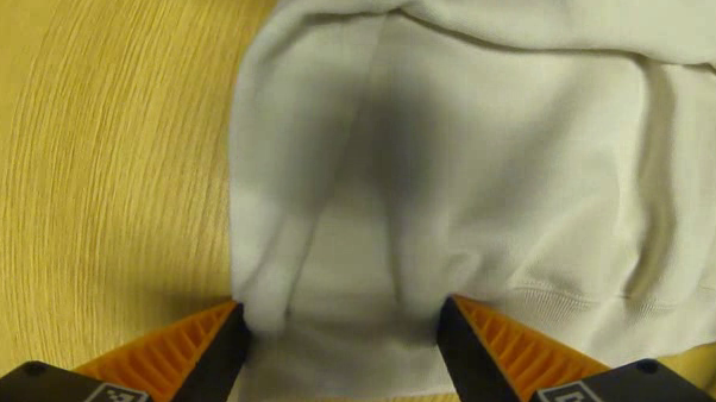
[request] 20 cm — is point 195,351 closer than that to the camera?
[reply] Yes
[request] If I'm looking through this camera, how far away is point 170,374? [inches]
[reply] 3.7 in, roughly.
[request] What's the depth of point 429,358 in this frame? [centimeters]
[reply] Roughly 16.6 cm.
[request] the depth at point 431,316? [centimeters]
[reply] It's 16.1 cm away.
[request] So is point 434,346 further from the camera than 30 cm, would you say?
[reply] No
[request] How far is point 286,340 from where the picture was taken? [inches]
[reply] 6.4 in, roughly.
